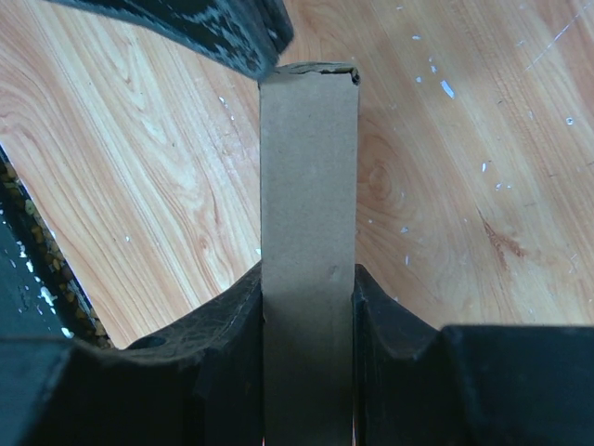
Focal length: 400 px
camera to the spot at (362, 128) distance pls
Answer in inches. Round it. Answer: 7 in
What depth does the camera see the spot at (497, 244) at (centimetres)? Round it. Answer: 18 cm
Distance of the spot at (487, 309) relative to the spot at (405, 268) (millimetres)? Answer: 43 mm
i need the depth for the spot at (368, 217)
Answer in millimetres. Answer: 186 mm
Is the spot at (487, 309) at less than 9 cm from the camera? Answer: No
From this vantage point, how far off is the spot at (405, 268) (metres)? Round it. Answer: 0.19 m
